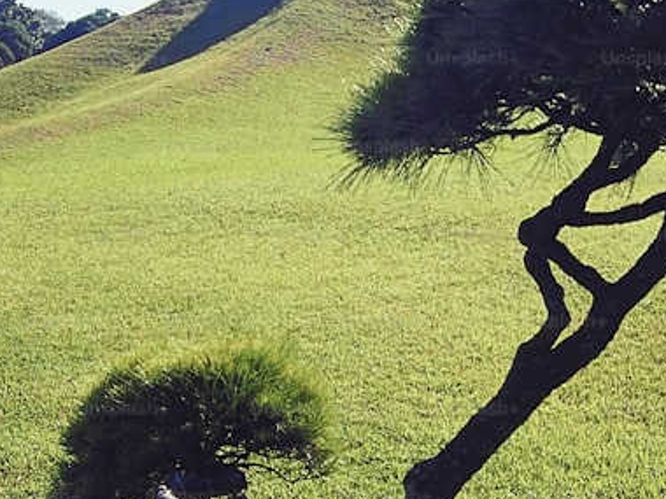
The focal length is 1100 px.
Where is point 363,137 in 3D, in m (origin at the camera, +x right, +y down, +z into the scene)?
(0.16, -0.55, 5.60)

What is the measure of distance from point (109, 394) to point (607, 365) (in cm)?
598

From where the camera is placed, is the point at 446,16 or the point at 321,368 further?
the point at 321,368

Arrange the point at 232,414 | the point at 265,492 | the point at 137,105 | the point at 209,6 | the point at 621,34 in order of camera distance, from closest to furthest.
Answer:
1. the point at 621,34
2. the point at 232,414
3. the point at 265,492
4. the point at 137,105
5. the point at 209,6

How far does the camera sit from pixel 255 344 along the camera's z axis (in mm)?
7442

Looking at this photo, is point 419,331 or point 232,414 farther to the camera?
point 419,331

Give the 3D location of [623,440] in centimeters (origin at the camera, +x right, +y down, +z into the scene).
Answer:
(252, 166, 927)

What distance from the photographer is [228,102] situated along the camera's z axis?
36.8m

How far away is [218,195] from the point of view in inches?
914

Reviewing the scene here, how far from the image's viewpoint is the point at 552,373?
17.8 feet

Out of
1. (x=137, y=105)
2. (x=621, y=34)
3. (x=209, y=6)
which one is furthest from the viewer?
(x=209, y=6)

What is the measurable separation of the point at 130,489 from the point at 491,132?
3351 millimetres

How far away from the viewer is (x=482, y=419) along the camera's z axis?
550cm

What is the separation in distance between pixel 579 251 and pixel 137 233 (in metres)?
8.20

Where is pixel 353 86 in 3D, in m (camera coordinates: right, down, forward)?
(0.12, -0.87, 6.07)

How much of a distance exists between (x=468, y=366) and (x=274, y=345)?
456 centimetres

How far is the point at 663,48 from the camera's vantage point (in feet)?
15.3

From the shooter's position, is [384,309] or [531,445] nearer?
[531,445]

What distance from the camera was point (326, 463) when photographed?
7.66m

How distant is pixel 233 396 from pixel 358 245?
11.2 metres

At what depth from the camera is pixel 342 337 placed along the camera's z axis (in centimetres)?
1321

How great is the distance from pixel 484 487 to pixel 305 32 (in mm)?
38859

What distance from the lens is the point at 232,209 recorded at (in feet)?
71.3
